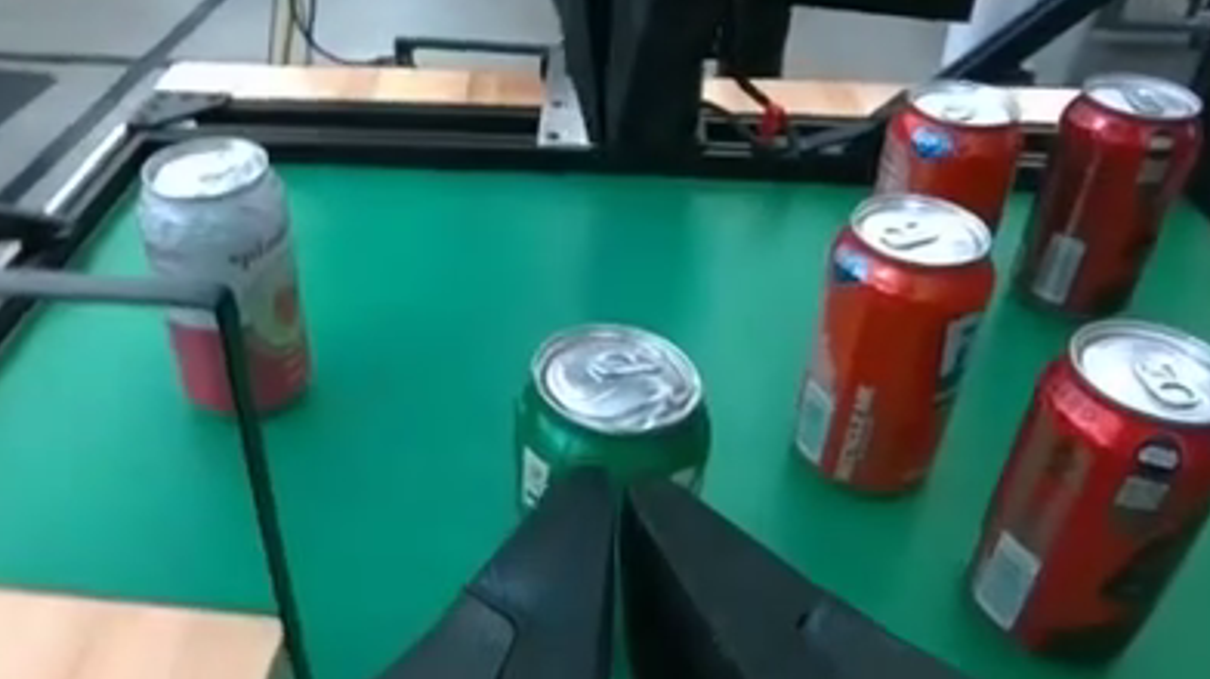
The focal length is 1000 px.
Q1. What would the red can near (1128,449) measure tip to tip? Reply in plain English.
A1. The object referred to as the red can near (1128,449) is roughly 12.6 centimetres long.

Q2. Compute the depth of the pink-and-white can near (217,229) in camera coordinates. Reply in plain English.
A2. From where the picture was taken, the pink-and-white can near (217,229) is about 42.4 centimetres away.

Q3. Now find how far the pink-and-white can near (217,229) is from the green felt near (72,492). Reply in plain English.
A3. The green felt near (72,492) and the pink-and-white can near (217,229) sit about 13.7 centimetres from each other.

